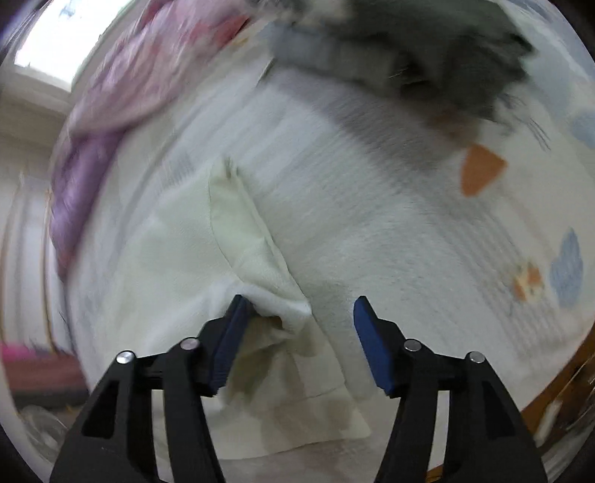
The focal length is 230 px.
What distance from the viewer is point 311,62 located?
0.711 ft

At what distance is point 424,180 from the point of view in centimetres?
18.2

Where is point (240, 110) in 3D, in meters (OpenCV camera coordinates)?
(-0.083, -0.191, 0.292)

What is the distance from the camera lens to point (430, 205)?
17.8 cm

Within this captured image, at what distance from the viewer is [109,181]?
19.89 inches

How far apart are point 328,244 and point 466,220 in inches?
5.13

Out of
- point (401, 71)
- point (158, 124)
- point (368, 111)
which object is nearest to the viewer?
point (401, 71)

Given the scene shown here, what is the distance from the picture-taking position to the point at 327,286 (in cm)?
21.1

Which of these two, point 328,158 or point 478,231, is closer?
point 478,231

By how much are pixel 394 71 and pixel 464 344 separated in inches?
9.40

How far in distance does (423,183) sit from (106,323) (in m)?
0.711

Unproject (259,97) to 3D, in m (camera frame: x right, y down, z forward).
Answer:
(-0.054, -0.203, 0.280)

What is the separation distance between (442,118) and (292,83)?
194 mm

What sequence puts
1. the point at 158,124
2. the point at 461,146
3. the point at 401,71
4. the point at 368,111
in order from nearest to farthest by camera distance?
the point at 401,71 < the point at 461,146 < the point at 368,111 < the point at 158,124

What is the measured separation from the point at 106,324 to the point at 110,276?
0.142m

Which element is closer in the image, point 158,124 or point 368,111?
point 368,111

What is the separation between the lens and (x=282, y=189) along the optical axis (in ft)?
0.796

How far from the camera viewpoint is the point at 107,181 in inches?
20.28

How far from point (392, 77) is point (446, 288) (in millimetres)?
185

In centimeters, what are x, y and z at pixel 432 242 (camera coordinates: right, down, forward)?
(11.5, 0.1, 17.5)

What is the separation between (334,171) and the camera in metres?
0.219

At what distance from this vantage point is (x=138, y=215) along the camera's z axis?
0.378 metres

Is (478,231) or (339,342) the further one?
(339,342)
